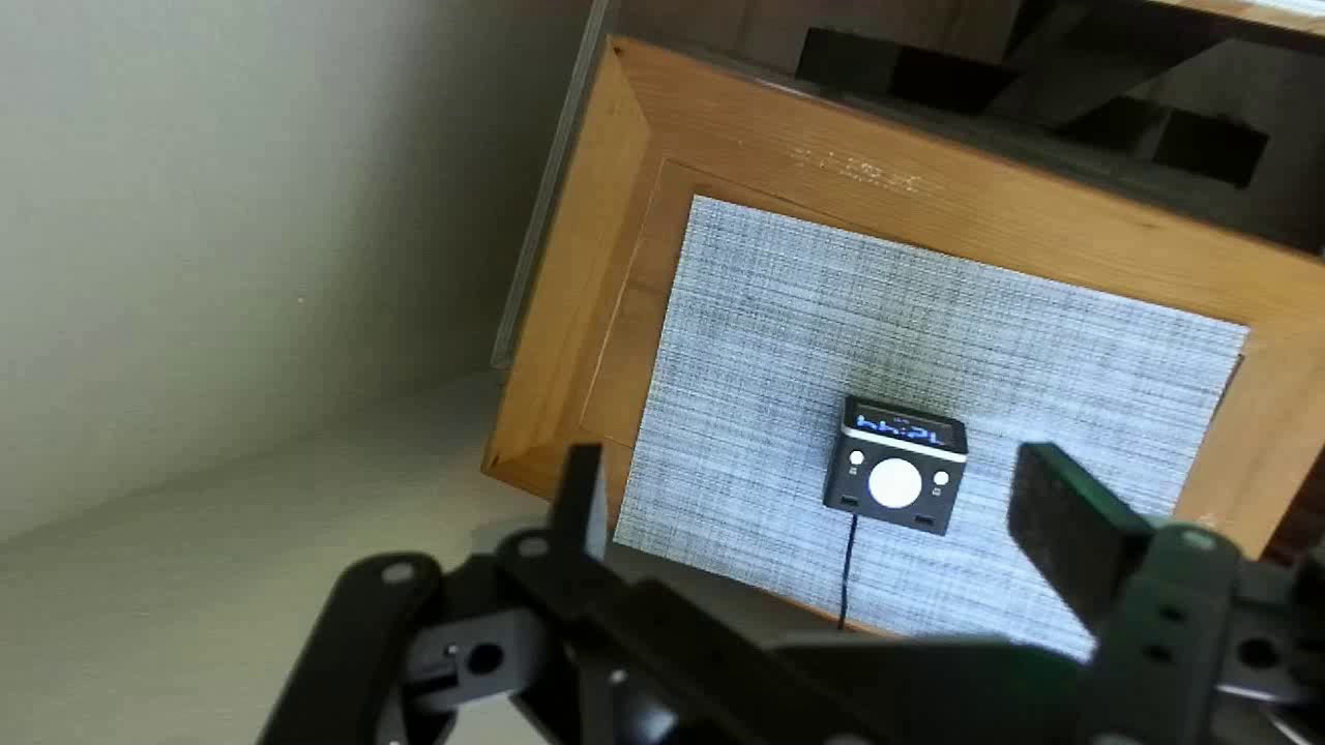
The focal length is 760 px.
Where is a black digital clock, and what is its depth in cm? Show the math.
Pixel: (899, 465)
Edge pixels: (835, 449), (959, 479)
Size in pixels = √((959 − 835)² + (479 − 449)²) = 128 px
True size ≈ 9.5 cm
Depth = focal length × true size ÷ size in pixels = 760 × 9.5 ÷ 128 = 56.4 cm
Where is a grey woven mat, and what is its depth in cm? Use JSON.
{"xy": [766, 341], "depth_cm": 65.9}
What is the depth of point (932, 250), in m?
0.61
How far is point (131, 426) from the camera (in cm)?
65.5
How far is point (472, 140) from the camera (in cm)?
97.0
